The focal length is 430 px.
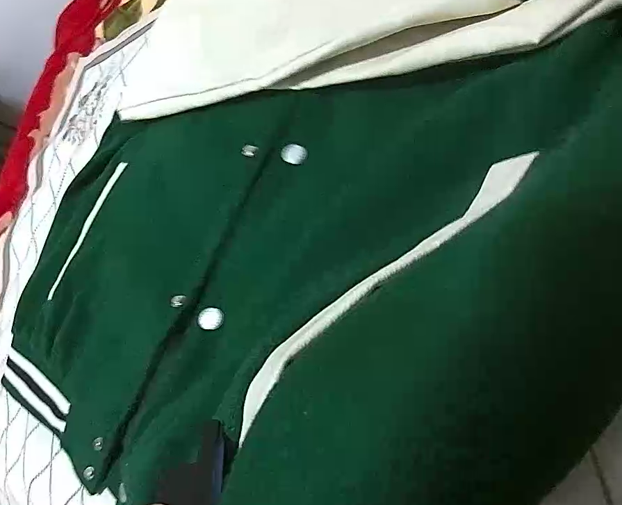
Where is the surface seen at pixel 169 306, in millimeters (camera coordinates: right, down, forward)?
(-96, 36, 279)

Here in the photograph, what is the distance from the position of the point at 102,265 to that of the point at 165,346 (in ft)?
0.416

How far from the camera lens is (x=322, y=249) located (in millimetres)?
229

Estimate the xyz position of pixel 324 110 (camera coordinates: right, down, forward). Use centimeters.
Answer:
(1.1, -9.2, 26.7)

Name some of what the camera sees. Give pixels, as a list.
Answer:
- jacket (407, 279)

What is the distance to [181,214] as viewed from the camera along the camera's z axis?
0.312 meters

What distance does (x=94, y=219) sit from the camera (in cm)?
37.7

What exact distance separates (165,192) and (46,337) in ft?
0.605

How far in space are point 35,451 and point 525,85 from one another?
52.0 centimetres

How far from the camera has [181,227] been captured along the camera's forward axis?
0.306 m

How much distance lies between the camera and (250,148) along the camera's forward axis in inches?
11.69

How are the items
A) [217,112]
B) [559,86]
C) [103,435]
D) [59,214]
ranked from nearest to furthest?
[559,86]
[103,435]
[217,112]
[59,214]

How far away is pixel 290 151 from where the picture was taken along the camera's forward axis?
277mm

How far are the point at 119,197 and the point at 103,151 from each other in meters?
0.090

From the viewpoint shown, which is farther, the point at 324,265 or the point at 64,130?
the point at 64,130

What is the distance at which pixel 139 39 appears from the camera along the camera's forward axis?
1.932 feet

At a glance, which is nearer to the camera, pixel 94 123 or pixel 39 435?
pixel 39 435

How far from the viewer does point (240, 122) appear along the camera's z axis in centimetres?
31.3
